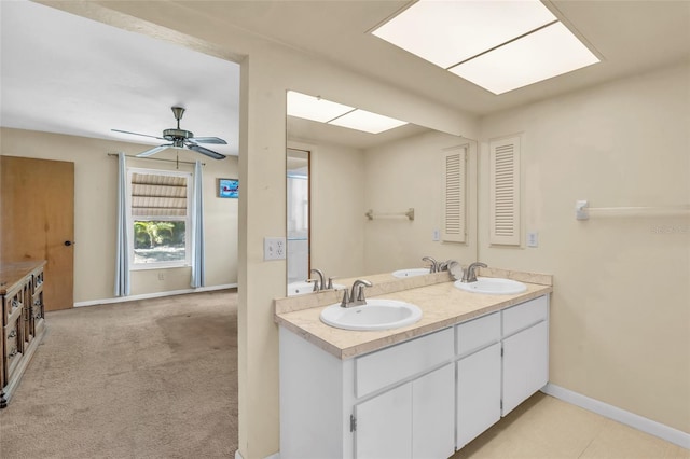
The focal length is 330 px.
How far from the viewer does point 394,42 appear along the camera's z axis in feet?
5.56

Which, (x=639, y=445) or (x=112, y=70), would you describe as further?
(x=112, y=70)

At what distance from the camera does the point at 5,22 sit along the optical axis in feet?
6.65

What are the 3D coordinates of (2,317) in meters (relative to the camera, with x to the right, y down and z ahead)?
(-2.41, 0.62, 2.32)

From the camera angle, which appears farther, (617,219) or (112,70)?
(112,70)

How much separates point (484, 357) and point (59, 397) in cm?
295

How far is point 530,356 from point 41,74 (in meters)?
4.38

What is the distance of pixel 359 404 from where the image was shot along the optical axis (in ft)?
4.25

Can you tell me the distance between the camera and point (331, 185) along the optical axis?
209 centimetres

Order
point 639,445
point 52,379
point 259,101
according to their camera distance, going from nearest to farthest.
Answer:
point 259,101
point 639,445
point 52,379

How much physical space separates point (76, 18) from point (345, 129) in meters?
1.76

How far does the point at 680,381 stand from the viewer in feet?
6.29

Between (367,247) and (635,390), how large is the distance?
6.25ft

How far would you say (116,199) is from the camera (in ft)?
16.6

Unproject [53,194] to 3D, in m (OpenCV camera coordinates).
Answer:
(-4.02, -0.48, 4.55)

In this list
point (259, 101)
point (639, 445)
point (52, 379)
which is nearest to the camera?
point (259, 101)

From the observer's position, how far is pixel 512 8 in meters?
1.45

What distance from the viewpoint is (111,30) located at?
2.12m

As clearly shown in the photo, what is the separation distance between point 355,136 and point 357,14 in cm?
80

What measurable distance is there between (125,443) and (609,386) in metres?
3.03

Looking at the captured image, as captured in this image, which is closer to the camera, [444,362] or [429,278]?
[444,362]

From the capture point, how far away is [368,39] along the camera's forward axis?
166cm

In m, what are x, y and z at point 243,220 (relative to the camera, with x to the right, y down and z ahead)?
(-0.51, -0.05, 1.64)
